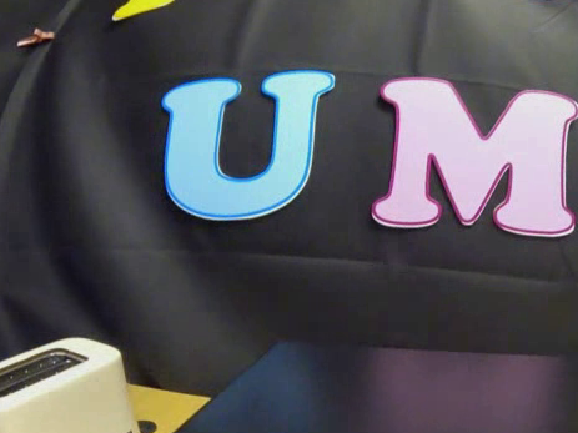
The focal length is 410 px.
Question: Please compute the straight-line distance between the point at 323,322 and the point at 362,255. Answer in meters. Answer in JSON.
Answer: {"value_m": 0.142}

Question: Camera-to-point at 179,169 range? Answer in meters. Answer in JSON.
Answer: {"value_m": 0.721}

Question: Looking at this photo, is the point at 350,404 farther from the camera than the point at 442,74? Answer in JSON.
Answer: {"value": false}

